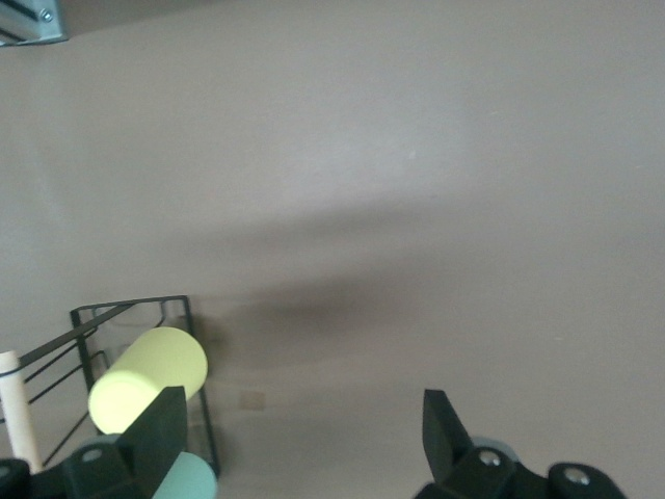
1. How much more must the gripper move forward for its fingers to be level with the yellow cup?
18.4 cm
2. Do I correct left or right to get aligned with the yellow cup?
left
